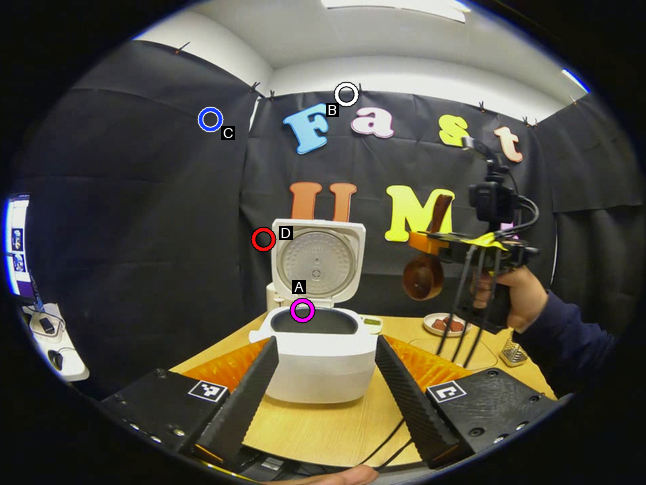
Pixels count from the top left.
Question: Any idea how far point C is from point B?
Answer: About 730 mm

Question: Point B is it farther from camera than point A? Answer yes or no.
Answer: Yes

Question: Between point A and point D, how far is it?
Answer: About 570 mm

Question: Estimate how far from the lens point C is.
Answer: About 727 mm

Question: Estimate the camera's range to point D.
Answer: About 982 mm

